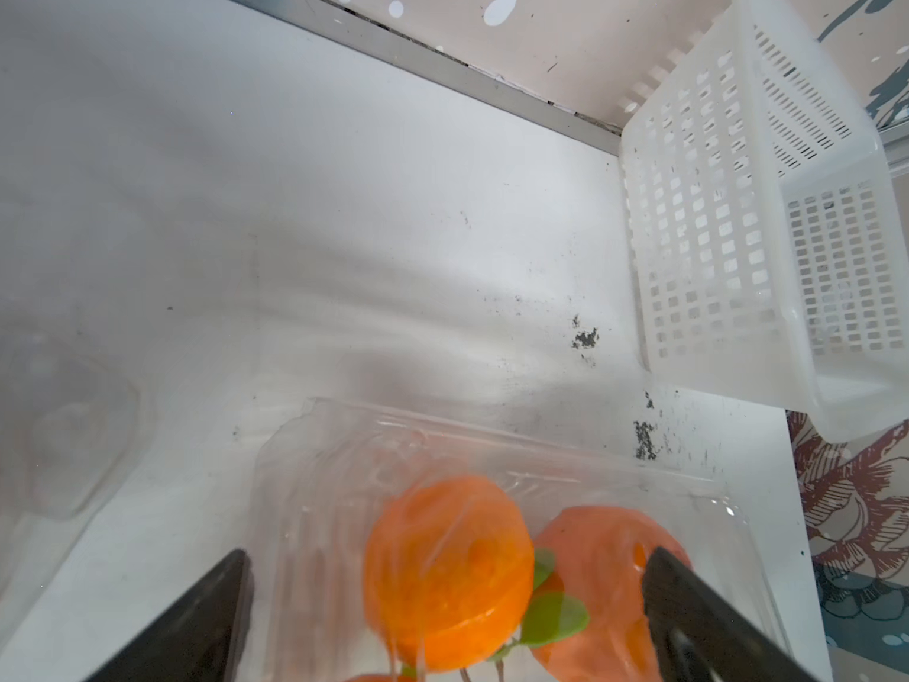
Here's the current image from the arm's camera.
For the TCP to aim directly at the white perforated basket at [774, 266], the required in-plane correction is 170 mm to the right and 27 mm up.
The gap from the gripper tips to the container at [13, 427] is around 133 mm.
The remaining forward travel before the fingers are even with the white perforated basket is 138 mm.
